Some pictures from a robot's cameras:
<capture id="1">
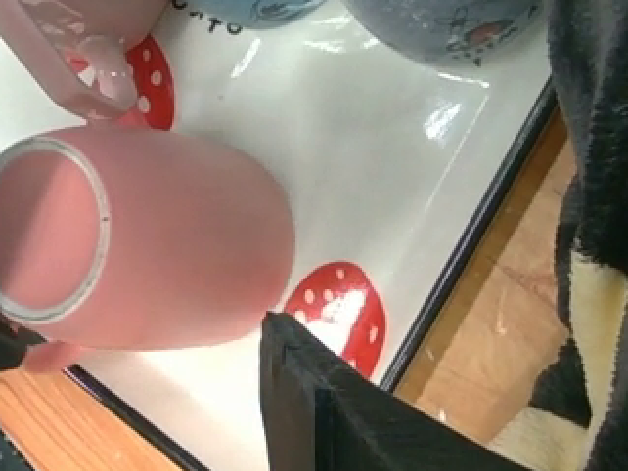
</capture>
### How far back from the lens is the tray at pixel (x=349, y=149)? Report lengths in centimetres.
31.9 centimetres

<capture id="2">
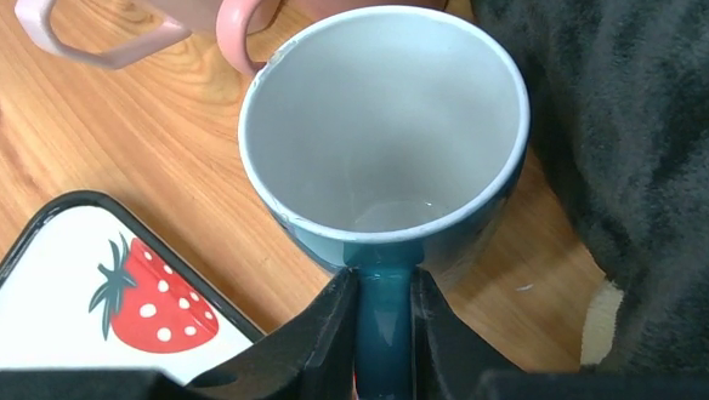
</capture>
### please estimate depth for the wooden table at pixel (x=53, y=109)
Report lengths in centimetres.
34.2 centimetres

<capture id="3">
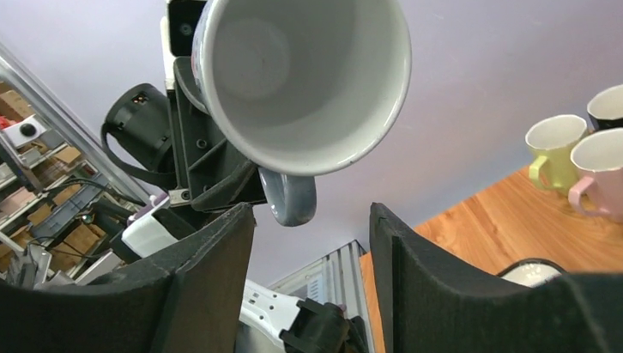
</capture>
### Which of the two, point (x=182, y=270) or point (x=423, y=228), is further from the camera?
Point (x=423, y=228)

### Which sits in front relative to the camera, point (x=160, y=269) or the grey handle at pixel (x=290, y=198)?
Point (x=160, y=269)

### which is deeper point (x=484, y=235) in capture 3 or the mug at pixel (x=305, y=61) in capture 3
Point (x=484, y=235) in capture 3

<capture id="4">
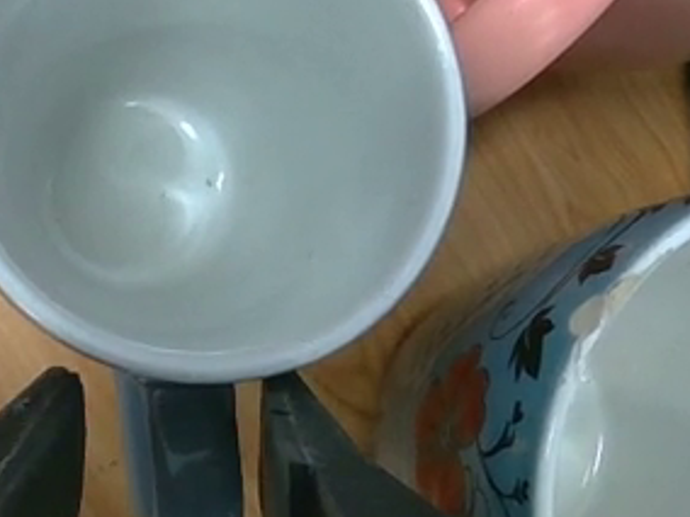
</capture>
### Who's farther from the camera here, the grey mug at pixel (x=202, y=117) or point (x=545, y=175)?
Point (x=545, y=175)

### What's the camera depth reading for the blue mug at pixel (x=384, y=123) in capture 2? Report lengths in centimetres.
19.1 centimetres

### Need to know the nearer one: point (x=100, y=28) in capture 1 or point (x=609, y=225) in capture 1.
Point (x=609, y=225) in capture 1

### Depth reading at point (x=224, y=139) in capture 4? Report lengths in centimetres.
16.3 centimetres

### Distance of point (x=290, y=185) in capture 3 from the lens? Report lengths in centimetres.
14.0 centimetres

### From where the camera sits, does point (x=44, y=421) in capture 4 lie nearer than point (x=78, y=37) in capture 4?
Yep

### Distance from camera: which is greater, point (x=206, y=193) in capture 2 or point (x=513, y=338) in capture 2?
Point (x=206, y=193) in capture 2

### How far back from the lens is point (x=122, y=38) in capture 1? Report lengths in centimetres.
34.5 centimetres

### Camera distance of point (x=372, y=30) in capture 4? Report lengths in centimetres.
13.9 centimetres

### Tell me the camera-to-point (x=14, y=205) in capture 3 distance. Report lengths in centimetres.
375.6 centimetres

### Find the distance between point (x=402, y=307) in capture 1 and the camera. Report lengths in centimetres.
30.6 centimetres

